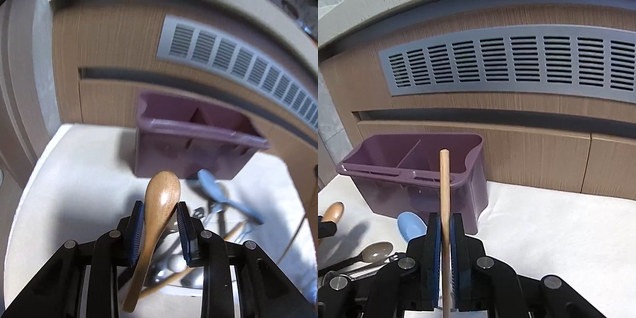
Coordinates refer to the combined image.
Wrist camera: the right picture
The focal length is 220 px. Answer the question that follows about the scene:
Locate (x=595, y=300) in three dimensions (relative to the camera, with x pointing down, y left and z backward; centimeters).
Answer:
(14.4, -13.1, -17.1)

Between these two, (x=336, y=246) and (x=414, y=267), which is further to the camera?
(x=336, y=246)

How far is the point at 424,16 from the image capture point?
235 millimetres

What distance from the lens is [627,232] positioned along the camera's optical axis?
22.7cm

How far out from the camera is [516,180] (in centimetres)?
33.7

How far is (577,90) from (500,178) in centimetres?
18.1

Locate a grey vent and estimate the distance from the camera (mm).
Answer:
(571,69), 211 mm

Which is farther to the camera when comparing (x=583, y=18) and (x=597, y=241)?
(x=597, y=241)

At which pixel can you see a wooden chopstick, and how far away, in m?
(445, 183), 0.130 m

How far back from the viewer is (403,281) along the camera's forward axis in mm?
67

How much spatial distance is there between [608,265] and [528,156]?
0.18 meters

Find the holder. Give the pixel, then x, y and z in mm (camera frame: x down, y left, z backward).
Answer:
(416, 176), at (18, 61, -218)

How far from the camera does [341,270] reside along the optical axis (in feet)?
0.76

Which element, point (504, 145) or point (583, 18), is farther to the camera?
point (504, 145)

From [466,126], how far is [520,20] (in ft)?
0.55

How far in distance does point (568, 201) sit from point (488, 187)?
0.12m

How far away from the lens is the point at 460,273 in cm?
7.4

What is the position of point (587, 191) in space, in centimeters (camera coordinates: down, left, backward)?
(4.5, -16.4, -29.2)

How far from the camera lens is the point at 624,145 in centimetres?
23.4

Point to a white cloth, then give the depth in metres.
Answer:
[571, 241], 0.239 metres

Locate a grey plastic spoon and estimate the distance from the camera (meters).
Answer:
[377,252], 0.258 meters

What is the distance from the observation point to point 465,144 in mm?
277
